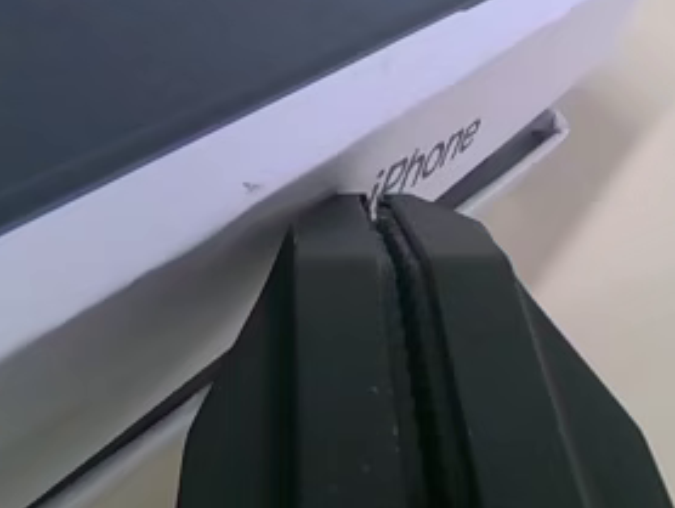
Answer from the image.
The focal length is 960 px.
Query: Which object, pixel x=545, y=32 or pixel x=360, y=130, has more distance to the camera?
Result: Pixel x=545, y=32
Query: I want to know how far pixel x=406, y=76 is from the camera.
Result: About 0.110 m
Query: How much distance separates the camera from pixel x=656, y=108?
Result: About 0.209 m
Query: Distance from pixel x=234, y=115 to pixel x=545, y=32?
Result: About 0.061 m
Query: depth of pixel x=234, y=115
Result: About 0.093 m
